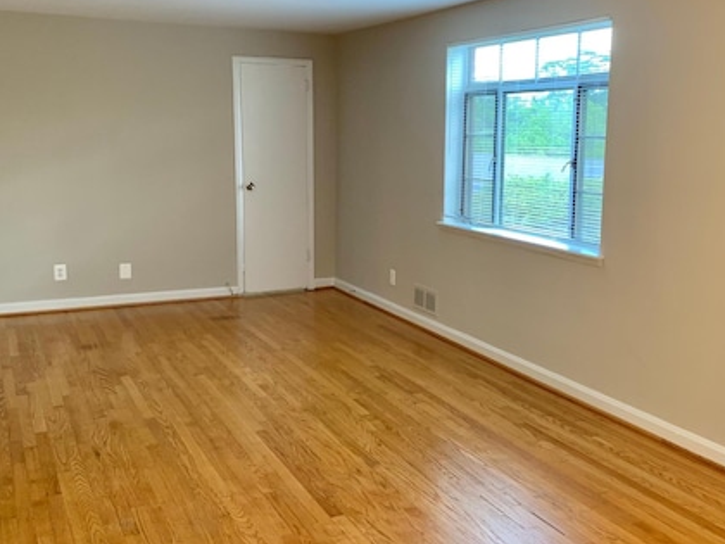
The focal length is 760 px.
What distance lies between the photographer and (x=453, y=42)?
4.99 metres

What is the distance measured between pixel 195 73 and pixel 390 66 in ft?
5.36

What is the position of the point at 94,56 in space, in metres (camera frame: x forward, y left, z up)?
(5.99, 2.03, 1.65)

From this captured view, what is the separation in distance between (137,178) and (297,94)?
152 centimetres

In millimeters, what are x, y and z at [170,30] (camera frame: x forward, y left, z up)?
(6164, 1516, 1922)

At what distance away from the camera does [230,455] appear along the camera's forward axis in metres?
3.48

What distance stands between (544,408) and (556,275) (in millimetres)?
736

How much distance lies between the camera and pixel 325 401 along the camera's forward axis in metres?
4.12

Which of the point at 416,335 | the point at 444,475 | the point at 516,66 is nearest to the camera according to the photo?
the point at 444,475

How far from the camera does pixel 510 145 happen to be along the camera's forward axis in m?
4.64

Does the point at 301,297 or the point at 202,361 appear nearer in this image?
the point at 202,361

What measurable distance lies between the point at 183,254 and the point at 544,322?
11.2ft

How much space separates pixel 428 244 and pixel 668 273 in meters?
2.28

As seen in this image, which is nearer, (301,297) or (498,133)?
(498,133)

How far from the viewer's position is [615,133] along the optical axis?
12.0 ft

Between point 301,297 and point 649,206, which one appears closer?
point 649,206

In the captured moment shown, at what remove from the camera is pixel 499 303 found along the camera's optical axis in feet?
15.3

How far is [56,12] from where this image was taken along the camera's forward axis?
5.72 metres

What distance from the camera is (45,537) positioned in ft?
9.21

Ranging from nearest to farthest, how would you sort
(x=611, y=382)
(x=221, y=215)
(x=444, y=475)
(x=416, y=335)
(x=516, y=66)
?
1. (x=444, y=475)
2. (x=611, y=382)
3. (x=516, y=66)
4. (x=416, y=335)
5. (x=221, y=215)

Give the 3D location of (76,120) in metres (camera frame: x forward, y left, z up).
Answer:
(6.02, 2.17, 1.16)

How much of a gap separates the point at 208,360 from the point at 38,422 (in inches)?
46.1

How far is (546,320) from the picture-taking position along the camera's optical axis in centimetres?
425
